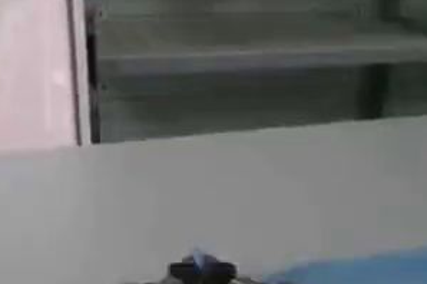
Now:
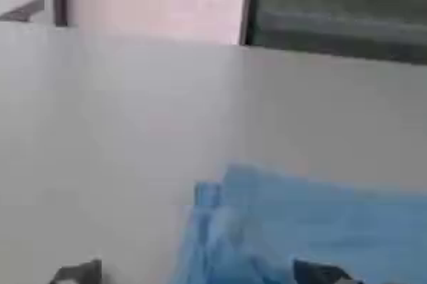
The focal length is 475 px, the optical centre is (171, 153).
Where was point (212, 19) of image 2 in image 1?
[32, 60]
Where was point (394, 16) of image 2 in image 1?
[232, 42]
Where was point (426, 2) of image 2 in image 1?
[251, 20]
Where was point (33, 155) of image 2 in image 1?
out of view
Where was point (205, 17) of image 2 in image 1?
[23, 59]
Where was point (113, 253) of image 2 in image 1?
out of view
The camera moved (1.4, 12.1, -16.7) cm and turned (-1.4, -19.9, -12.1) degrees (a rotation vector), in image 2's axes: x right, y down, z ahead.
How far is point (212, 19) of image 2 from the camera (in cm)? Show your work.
Same point in image 1: (32, 60)
Lens distortion: small
With the camera's turn undone = (32, 60) rotated by (1.4, 19.9, 12.1) degrees = (222, 42)
Parallax in y = 42 − 19 = 23 px
Pixels from centre = 42 − 153 = -111 px
Depth = (focal length × move down − pixels from centre × move ahead) ÷ parallax = (475 × 12.1 − (-111) × (-16.7)) ÷ 23 = (5747.5 − 1853.7) ÷ 23 = 3893.8 ÷ 23 = 169.3 cm
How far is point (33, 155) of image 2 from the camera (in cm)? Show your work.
Same point in image 1: out of view, so can't triangulate
Depth by eye ≈ 32.9 cm
